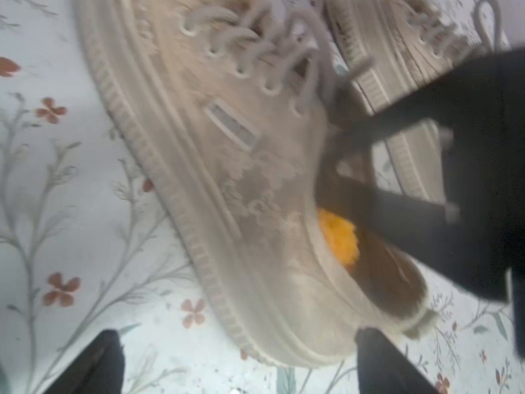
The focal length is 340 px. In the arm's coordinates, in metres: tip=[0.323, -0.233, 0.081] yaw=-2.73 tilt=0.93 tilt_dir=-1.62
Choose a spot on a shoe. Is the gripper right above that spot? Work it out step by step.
Shoe: pixel (206, 66)
Spot straight below the gripper: (168, 320)
Error right in the picture ≈ -0.007 m, after correcting for the viewing angle (in raw pixels, the point is right of the landing spot)
Error up in the picture ≈ 0.097 m
Picture right, in the arm's axes = (cos(yaw), sin(yaw)) = (cos(-2.73), sin(-2.73)) = (-0.916, -0.400)
Picture up, in the arm's axes = (-sin(yaw), cos(yaw)) = (0.400, -0.916)
Move = error right × picture right + error up × picture up = -0.007 × (-0.916, -0.400) + 0.097 × (0.400, -0.916) = (0.045, -0.086) m
New position = tip + move = (0.323, -0.233) + (0.045, -0.086) = (0.368, -0.319) m
Distance to move = √(0.045² + (-0.086)²) = 0.097 m
Lined up (within 0.02 m)? 0.097 ≥ 0.02, so no
